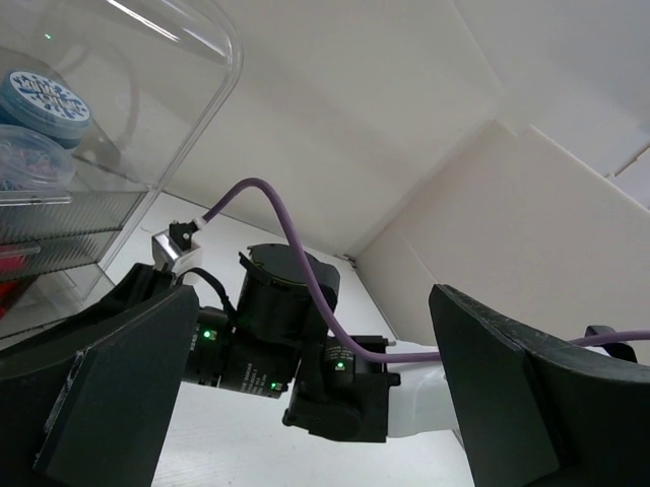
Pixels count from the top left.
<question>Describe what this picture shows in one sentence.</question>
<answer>Between two dark gripper fingers, a black jointed robot arm with small green lights and a purple cable stands over a white surface, beside a clear plastic case holding small round containers.</answer>
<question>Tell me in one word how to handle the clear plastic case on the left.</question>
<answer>Gently</answer>
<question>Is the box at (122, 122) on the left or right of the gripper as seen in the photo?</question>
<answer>left</answer>
